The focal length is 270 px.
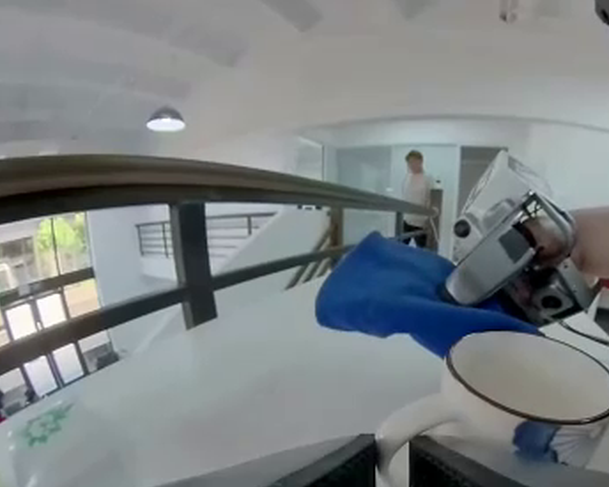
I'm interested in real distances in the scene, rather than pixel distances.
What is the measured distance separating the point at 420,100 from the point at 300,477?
149.77 inches

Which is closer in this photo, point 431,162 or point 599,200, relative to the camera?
point 599,200

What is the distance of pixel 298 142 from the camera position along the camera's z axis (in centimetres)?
486.7

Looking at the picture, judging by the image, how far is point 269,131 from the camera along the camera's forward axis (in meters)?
4.298

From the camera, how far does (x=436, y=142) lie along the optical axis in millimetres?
4482

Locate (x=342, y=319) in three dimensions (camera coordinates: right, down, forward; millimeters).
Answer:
(21, 43, 150)

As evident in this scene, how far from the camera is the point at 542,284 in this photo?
15.9 centimetres

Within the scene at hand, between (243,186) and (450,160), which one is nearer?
(243,186)

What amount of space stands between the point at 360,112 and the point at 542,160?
2390mm

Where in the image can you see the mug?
[531, 386]

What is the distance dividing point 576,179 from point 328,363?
366.0 centimetres

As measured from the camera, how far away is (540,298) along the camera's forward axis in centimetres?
16.1

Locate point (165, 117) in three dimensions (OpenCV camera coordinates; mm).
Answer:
(-1960, -1755, 3740)

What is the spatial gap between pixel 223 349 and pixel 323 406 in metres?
0.173

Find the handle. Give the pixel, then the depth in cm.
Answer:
(402, 436), 8.2 cm

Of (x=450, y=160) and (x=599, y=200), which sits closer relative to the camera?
(x=599, y=200)

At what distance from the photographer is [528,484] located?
3.7 centimetres

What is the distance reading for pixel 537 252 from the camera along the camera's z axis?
164 millimetres

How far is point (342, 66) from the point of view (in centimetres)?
355.8
